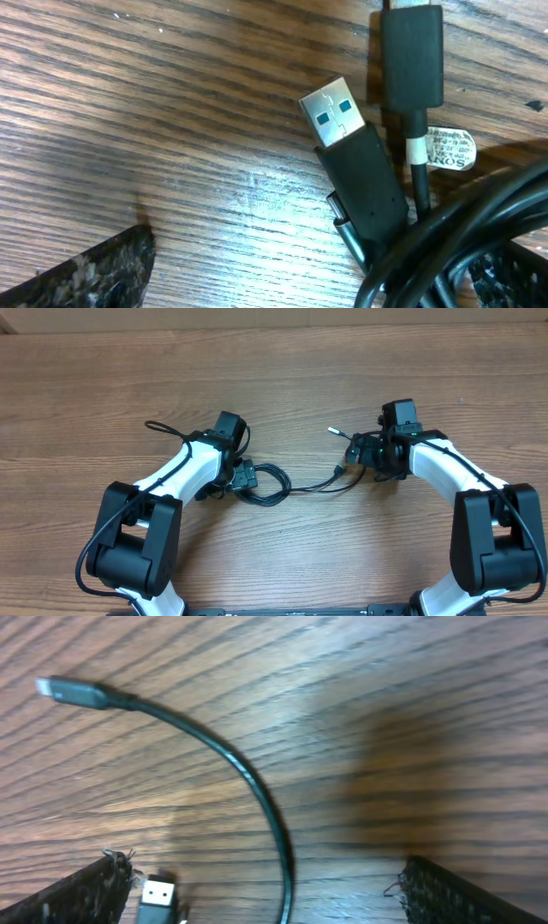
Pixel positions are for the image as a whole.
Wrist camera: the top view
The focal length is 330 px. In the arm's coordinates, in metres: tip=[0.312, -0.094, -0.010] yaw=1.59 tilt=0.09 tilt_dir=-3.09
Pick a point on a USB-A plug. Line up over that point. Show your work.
USB-A plug: at (333, 114)
Going straight down, the gripper lands at: (309, 241)
Offset right in the image ≈ 0.006 m
Offset up in the image ≈ 0.042 m
Image right, in the arm's axes = (cos(yaw), sin(yaw)) = (cos(1.59), sin(1.59)) = (-0.019, 1.000)
Image up, in the arm's axes = (-sin(yaw), cos(yaw)) = (-1.000, -0.019)
Move = offset right × image right + offset up × image up = 0.006 × (-0.019, 1.000) + 0.042 × (-1.000, -0.019) = (-0.042, 0.005) m
New position = tip + move = (0.312, -0.094) + (-0.042, 0.005) = (0.270, -0.089) m
Length of the move = √((-0.042)² + 0.005²) = 0.042 m
Already lined up (within 0.02 m)? 0.042 ≥ 0.02, so no
